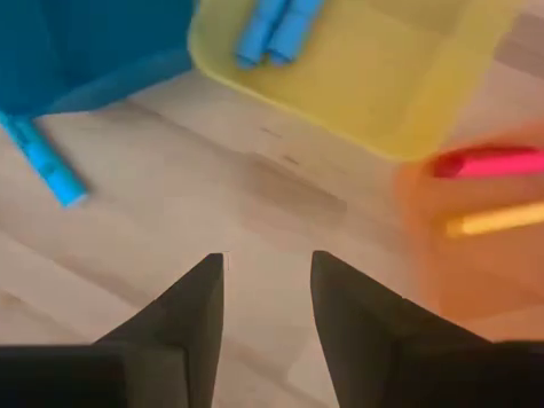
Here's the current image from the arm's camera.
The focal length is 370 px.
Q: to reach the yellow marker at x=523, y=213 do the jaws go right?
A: yep
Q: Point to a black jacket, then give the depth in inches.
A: not found
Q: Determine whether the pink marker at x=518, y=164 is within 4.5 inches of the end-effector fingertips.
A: nope
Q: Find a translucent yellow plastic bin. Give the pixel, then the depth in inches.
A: x=373, y=75, 8.8 inches
